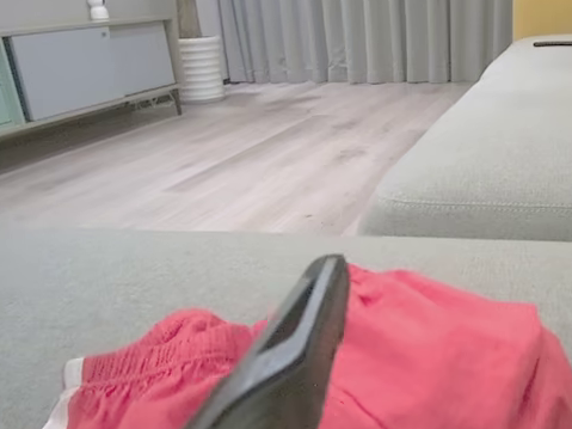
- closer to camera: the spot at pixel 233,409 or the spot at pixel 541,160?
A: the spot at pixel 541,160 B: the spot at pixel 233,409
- B
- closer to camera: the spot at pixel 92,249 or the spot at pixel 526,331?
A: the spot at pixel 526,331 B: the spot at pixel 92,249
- A
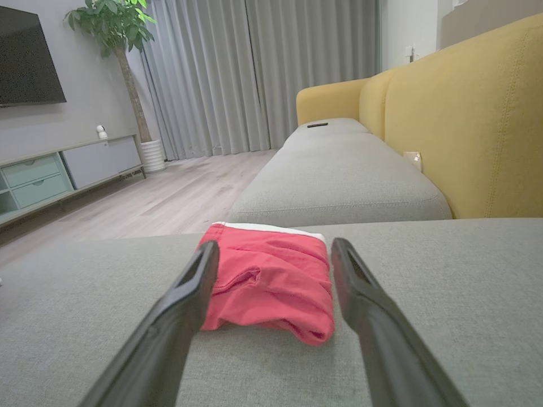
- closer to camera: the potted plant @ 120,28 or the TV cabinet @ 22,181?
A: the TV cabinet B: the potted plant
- A
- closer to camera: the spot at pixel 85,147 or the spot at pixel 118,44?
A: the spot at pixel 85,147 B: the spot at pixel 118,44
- A
